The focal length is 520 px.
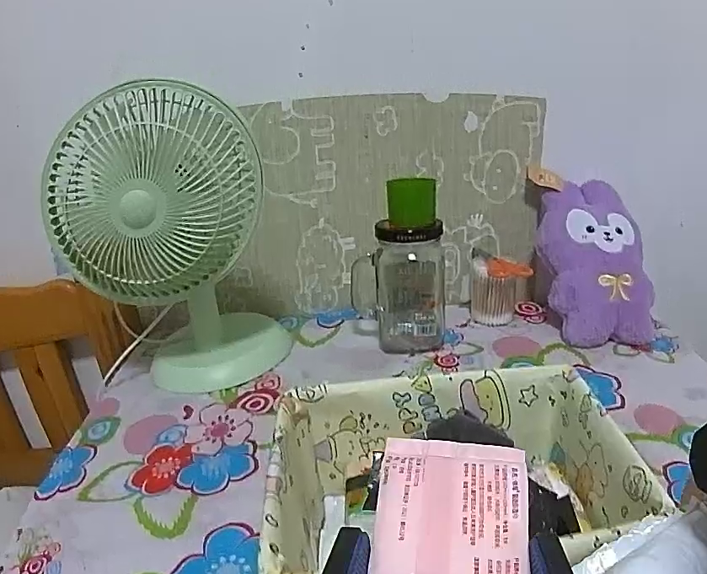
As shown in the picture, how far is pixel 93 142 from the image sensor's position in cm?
40.9

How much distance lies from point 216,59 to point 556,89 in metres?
0.423

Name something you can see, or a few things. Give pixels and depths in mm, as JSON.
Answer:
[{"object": "green fan", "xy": [161, 233], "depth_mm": 436}, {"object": "green lid", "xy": [412, 203], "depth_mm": 527}, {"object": "cotton-swab cup", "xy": [495, 292], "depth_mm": 607}, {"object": "purple plush", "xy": [599, 263], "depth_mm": 550}, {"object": "yellow cartoon-print fabric box", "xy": [607, 444], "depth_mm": 254}]

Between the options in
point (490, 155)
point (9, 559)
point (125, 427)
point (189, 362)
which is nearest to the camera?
point (9, 559)

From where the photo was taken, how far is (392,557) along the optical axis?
0.107 m

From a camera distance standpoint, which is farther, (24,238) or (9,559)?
(24,238)

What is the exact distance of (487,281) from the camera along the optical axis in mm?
604

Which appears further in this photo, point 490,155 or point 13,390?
point 13,390

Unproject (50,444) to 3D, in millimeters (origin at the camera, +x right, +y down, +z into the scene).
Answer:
(-530, 228, 751)

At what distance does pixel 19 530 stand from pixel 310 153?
1.705 ft

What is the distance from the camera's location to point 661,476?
33.6 centimetres

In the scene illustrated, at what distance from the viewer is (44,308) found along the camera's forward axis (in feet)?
2.165

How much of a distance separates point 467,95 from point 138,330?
0.533 meters

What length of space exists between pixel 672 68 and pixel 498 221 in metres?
0.341

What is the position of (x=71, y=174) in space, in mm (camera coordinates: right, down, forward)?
(-257, -114, 417)

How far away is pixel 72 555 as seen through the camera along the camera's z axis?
0.320 metres

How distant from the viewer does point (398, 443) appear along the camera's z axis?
134 mm

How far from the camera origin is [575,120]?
0.616 m
